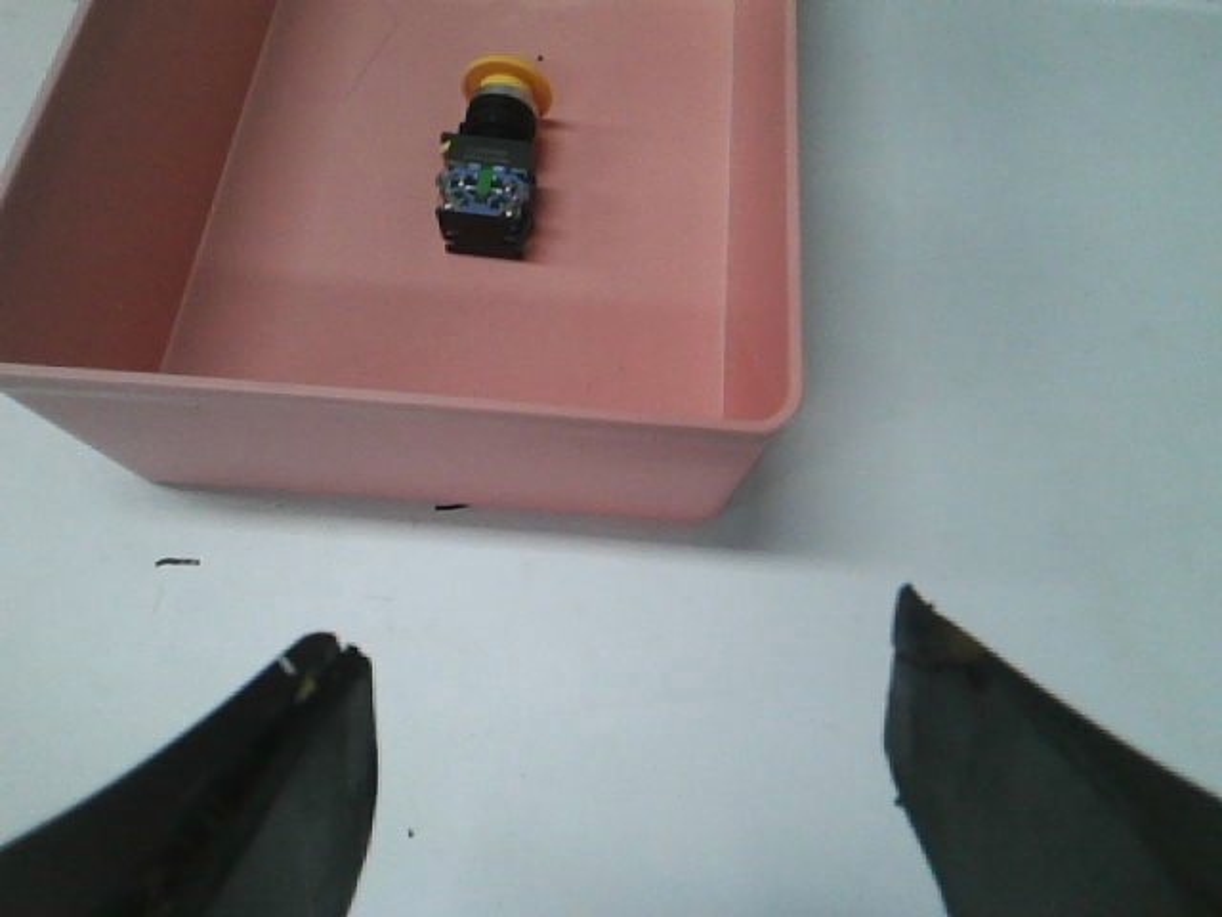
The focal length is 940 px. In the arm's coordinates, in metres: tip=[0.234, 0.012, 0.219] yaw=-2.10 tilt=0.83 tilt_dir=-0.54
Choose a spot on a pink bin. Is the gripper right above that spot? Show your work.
Pink bin: pixel (743, 249)
Spot straight below the gripper: (620, 838)
Error right in the image ≈ 0.052 m
Error up in the image ≈ 0.204 m
Image right, in the arm's axes = (cos(yaw), sin(yaw)) = (cos(-2.10), sin(-2.10)) = (-0.505, -0.863)
Image up, in the arm's axes = (-sin(yaw), cos(yaw)) = (0.863, -0.505)
Move = error right × image right + error up × image up = 0.052 × (-0.505, -0.863) + 0.204 × (0.863, -0.505) = (0.150, -0.148) m
New position = tip + move = (0.234, 0.012) + (0.150, -0.148) = (0.384, -0.136) m
Length of the move = √(0.150² + (-0.148)²) = 0.211 m
Lined up (within 0.02 m)? 0.211 ≥ 0.02, so no
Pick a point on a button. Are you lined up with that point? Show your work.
Button: pixel (493, 157)
Spot straight below the gripper: (620, 838)
Error right in the image ≈ -0.046 m
Error up in the image ≈ 0.249 m
Image right, in the arm's axes = (cos(yaw), sin(yaw)) = (cos(-2.10), sin(-2.10)) = (-0.505, -0.863)
Image up, in the arm's axes = (-sin(yaw), cos(yaw)) = (0.863, -0.505)
Move = error right × image right + error up × image up = -0.046 × (-0.505, -0.863) + 0.249 × (0.863, -0.505) = (0.238, -0.086) m
New position = tip + move = (0.234, 0.012) + (0.238, -0.086) = (0.472, -0.074) m
Length of the move = √(0.238² + (-0.086)²) = 0.253 m
Lined up (within 0.02 m)? 0.253 ≥ 0.02, so no
